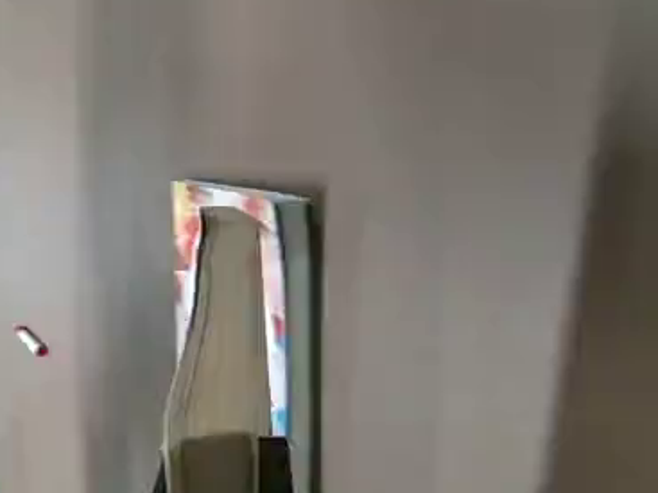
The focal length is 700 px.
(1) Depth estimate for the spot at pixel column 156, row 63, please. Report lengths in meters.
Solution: roughly 0.588 m
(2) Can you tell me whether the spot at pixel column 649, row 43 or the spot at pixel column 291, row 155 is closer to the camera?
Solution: the spot at pixel column 649, row 43
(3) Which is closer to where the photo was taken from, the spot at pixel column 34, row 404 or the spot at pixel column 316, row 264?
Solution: the spot at pixel column 316, row 264
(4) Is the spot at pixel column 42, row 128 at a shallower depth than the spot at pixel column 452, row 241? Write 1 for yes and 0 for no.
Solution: 0
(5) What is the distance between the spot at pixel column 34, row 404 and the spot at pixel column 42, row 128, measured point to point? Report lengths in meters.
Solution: roughly 0.463 m
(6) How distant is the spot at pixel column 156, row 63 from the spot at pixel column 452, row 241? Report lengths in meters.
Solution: roughly 0.363 m
